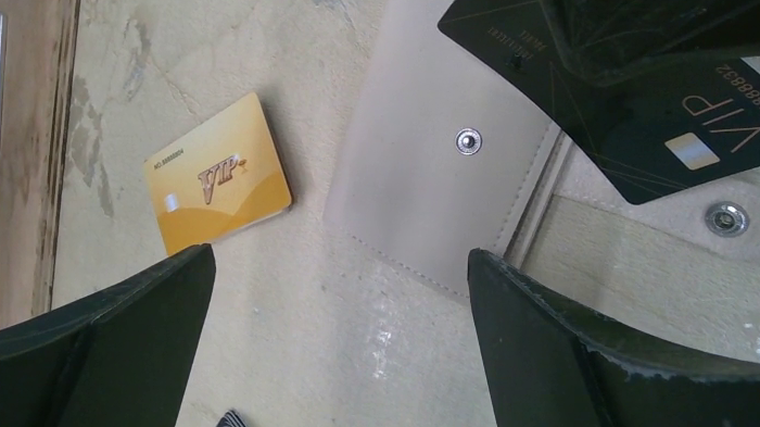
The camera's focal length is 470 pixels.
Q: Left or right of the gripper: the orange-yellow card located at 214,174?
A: Should be left.
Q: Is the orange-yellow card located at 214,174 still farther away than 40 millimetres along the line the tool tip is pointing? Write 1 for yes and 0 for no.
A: 1
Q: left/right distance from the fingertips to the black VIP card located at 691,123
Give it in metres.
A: About 0.090 metres right, I think.
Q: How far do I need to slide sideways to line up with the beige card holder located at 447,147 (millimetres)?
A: From here, 37 millimetres right.
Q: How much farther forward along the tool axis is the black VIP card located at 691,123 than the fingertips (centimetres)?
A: I'd say 0.7 centimetres.
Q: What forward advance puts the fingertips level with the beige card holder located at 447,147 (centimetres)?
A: 3.5 centimetres ahead.
